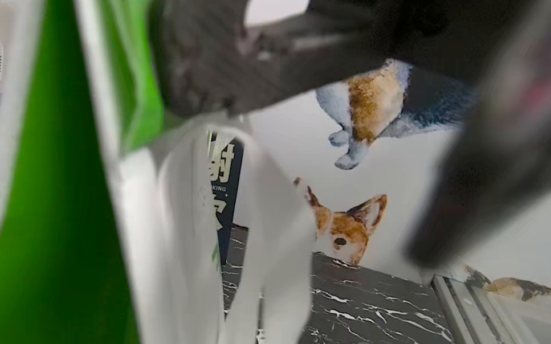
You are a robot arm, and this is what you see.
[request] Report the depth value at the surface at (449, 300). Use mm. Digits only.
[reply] 609
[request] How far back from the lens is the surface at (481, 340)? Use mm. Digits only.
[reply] 530
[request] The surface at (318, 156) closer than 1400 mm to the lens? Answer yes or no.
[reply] yes
